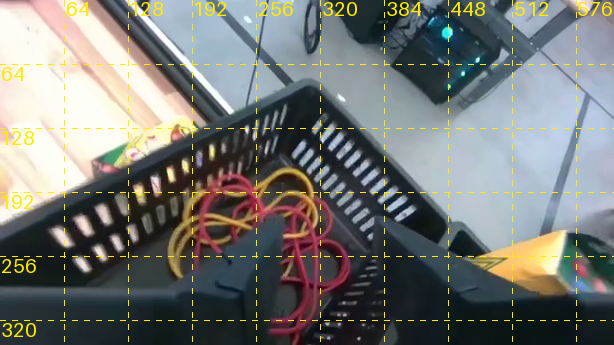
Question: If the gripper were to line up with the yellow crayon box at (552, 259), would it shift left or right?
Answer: right

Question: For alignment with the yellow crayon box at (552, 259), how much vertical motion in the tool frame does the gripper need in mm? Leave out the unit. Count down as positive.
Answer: 12

